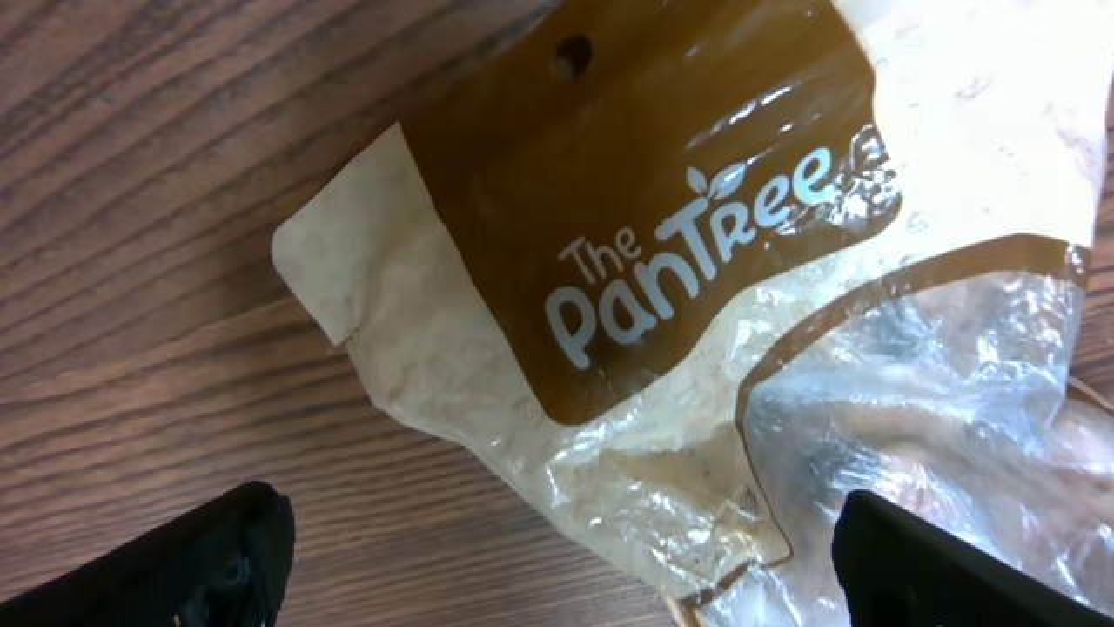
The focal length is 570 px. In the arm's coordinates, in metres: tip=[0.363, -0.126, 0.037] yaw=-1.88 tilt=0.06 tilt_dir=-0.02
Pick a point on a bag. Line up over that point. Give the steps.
Bag: at (690, 270)
Spot straight below the gripper: (555, 465)
Error right in the image ≈ 0.023 m
Error up in the image ≈ 0.038 m
Image right, in the arm's axes = (cos(yaw), sin(yaw)) = (cos(-1.88), sin(-1.88)) = (-0.304, -0.953)
Image up, in the arm's axes = (-sin(yaw), cos(yaw)) = (0.953, -0.304)
Move = error right × image right + error up × image up = 0.023 × (-0.304, -0.953) + 0.038 × (0.953, -0.304) = (0.029, -0.033) m
Target = tip + move = (0.363, -0.126) + (0.029, -0.033) = (0.392, -0.159) m
Length of the move = √(0.029² + (-0.033)²) = 0.044 m
Lined up before the move (within 0.02 m)? 0.044 ≥ 0.02, so no
